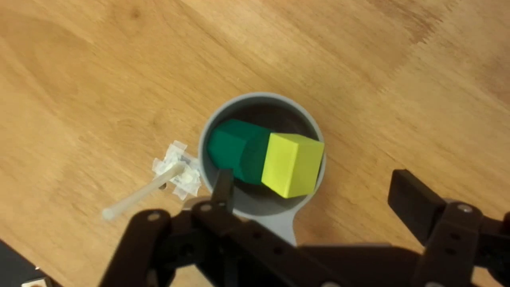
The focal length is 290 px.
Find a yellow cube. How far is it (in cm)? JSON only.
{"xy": [295, 150], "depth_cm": 17.6}
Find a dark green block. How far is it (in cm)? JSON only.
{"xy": [238, 138], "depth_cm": 19.2}
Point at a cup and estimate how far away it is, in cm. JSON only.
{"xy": [268, 110], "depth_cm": 24.0}
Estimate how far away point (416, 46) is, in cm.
22.9
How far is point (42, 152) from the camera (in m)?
0.28
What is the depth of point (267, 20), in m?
0.24
